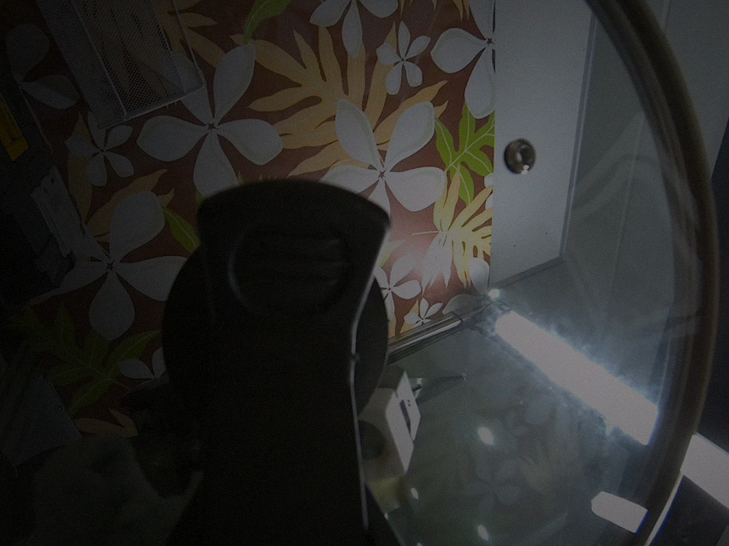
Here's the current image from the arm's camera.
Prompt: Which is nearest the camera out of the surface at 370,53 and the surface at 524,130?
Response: surface at 370,53

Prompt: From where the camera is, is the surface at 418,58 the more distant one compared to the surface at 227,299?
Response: Yes.

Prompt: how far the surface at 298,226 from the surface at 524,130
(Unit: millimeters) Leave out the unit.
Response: 922

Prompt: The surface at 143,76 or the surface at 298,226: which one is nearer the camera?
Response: surface at 298,226

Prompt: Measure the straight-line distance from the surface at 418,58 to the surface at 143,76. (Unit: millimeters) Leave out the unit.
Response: 452

